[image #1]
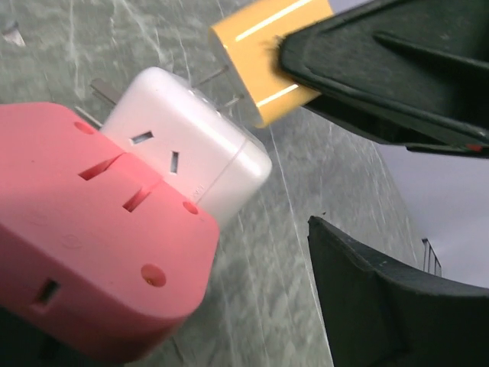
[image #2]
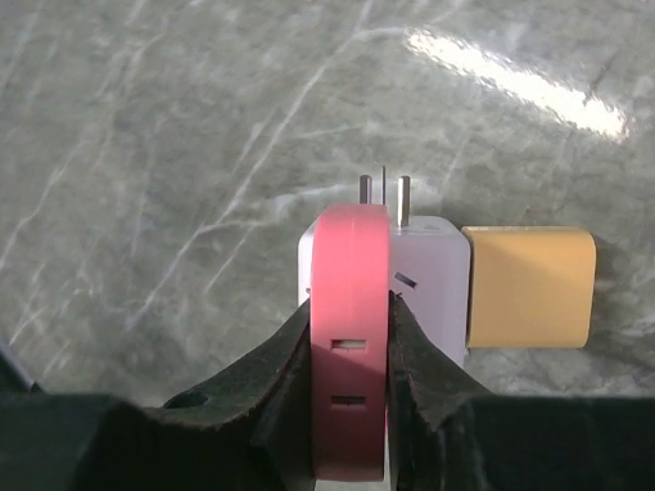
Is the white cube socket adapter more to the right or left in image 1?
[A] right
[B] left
[B]
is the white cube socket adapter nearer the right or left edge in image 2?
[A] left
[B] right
[B]
